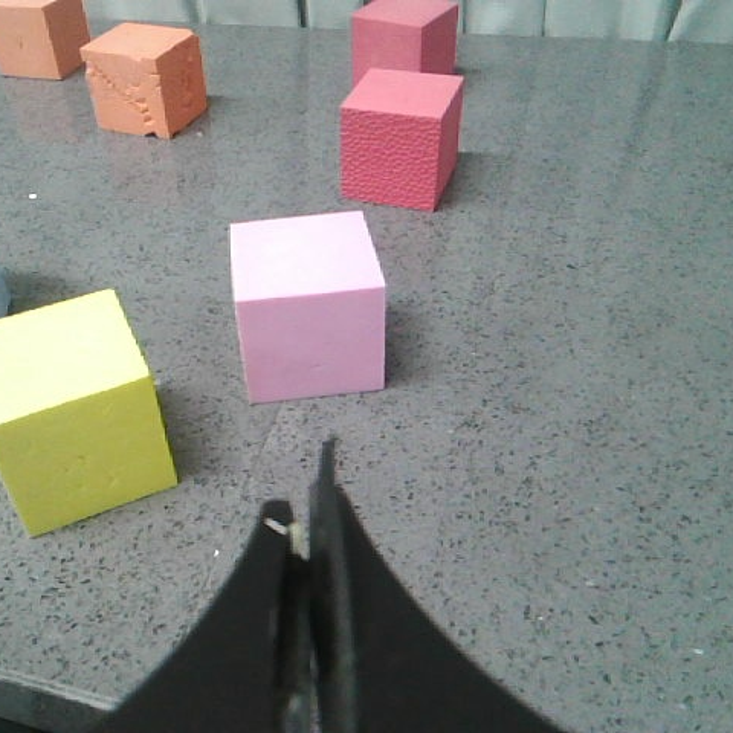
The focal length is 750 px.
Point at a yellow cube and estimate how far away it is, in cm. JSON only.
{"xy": [72, 406], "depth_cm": 26.3}
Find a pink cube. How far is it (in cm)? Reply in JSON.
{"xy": [309, 303], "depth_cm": 30.5}
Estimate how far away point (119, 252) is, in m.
0.442
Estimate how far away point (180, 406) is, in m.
0.342
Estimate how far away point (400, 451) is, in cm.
31.6
